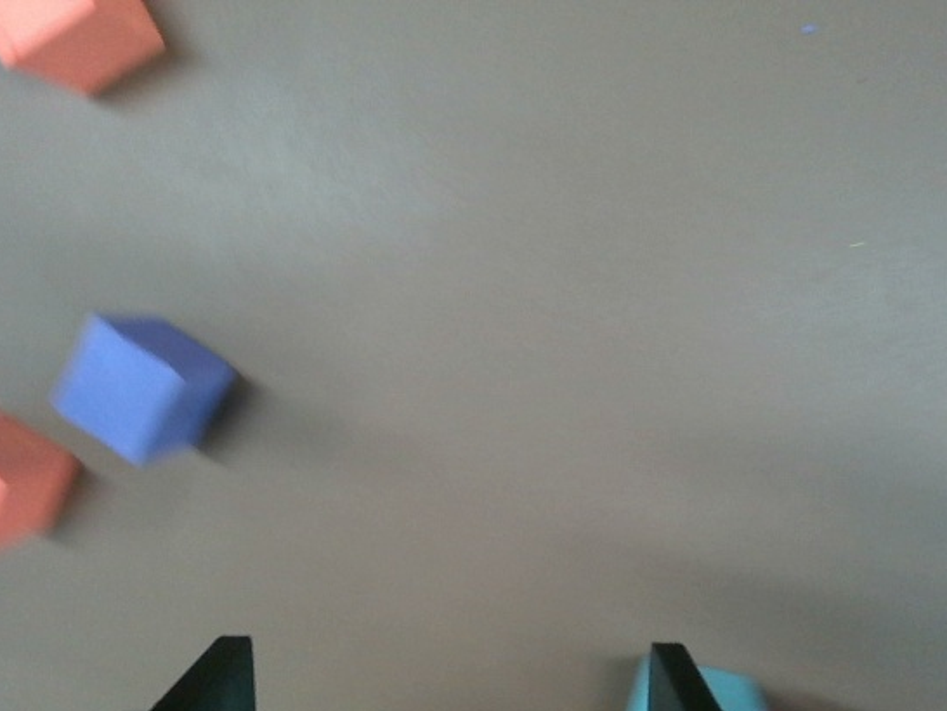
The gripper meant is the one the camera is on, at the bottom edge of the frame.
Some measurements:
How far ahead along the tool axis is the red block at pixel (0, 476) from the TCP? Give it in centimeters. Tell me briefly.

23.4 centimetres or so.

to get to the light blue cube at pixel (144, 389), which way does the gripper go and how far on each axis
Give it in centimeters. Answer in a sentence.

Head 18.5 centimetres to the left, 6.3 centimetres up and 21.4 centimetres forward.

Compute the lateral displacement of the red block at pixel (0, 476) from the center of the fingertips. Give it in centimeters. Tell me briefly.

28.5 centimetres to the left, roughly.

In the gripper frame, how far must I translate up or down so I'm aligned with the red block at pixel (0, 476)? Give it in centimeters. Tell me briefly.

Should be 1.0 centimetres up.

